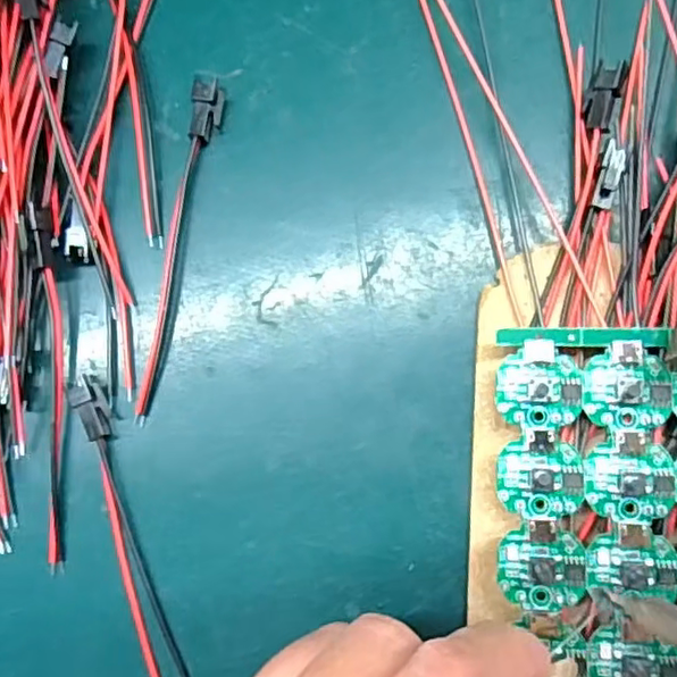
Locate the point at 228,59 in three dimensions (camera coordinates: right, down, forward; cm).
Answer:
(-3.4, -8.6, 21.1)

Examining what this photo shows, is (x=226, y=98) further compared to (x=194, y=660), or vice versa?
(x=226, y=98)

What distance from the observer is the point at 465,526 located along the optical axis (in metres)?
0.187

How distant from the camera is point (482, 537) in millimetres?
185

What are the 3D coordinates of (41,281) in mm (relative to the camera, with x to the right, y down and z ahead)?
(-85, -16, 197)

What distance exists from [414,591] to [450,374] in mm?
60

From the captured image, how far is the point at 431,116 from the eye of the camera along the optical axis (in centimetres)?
20.3

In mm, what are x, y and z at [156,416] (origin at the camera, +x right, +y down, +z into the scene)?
(-53, 22, 199)

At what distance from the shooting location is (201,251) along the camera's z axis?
20.5 centimetres

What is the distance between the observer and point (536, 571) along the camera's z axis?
0.172 metres

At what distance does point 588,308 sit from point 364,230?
0.218ft

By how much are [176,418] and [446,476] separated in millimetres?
78

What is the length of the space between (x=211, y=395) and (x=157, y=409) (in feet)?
0.054

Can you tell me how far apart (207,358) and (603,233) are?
116 mm

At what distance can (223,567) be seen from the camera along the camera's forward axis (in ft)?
0.627

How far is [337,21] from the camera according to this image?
209 mm

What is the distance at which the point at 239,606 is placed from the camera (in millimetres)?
189

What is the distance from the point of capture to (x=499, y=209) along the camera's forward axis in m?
0.197

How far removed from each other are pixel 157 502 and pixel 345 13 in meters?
0.156
